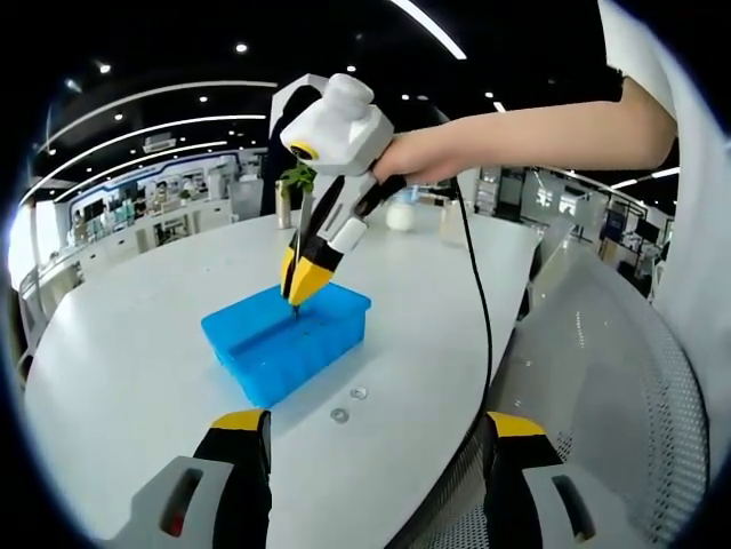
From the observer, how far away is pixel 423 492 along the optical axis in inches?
5.39

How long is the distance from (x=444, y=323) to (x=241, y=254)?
21.35 inches

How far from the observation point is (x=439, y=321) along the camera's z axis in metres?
0.345

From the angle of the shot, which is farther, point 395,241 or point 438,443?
point 395,241

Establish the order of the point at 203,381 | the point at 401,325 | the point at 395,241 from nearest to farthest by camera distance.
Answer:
the point at 203,381 < the point at 401,325 < the point at 395,241

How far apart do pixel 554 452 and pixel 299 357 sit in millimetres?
207

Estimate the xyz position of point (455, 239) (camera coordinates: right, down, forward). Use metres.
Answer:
(0.226, -0.172, 0.677)

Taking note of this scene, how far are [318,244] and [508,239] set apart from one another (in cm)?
98.0

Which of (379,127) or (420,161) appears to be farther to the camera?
(420,161)

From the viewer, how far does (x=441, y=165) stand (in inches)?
7.54

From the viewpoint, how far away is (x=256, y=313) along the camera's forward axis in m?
0.277

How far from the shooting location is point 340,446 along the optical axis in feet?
0.564

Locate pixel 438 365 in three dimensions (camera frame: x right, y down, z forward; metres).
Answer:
(0.068, 0.079, 0.266)

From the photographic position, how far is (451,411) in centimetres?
20.9

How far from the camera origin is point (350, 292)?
293 millimetres

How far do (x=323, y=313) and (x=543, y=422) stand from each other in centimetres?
30.8

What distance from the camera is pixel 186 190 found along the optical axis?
330.4cm

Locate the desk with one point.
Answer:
(137,343)
